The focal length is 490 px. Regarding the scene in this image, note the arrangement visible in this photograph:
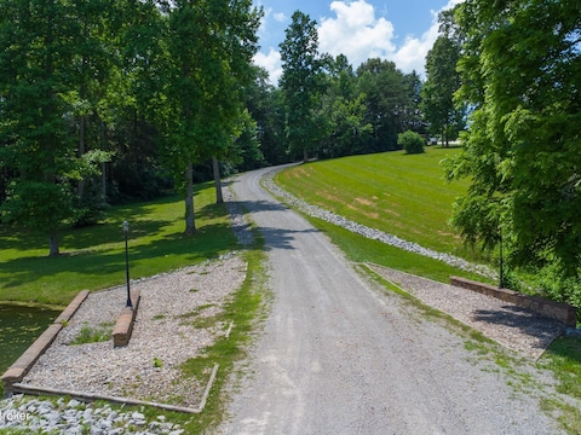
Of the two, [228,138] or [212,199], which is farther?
[212,199]

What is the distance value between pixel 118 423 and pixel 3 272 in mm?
17832

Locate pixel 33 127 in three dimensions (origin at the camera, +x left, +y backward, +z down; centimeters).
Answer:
(1316, -2523, -462)

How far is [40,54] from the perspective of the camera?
26.1 metres

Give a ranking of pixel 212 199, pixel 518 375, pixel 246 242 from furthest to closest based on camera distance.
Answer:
pixel 212 199 > pixel 246 242 > pixel 518 375

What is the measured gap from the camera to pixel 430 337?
12405 millimetres

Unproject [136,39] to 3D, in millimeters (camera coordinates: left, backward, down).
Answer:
(8934, -28406, -10350)

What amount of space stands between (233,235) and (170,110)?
9089 mm

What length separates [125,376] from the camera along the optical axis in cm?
1058

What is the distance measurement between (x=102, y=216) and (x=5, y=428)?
32.5 metres

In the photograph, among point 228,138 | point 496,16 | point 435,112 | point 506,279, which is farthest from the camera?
point 435,112

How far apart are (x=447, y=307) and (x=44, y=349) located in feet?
38.3

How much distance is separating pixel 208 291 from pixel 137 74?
17.6 m

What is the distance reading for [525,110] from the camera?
37.3 ft

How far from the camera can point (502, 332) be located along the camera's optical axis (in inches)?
500

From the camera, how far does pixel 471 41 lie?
15.3 metres

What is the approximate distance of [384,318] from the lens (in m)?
14.0

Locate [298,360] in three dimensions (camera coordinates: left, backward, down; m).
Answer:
(-0.18, -11.01, 3.25)

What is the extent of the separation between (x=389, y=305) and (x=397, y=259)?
7.54 metres

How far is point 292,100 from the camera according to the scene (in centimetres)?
6770

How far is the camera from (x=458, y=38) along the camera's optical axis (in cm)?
5705

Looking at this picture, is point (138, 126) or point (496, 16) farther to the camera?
point (138, 126)

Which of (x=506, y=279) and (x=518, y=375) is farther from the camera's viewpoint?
(x=506, y=279)
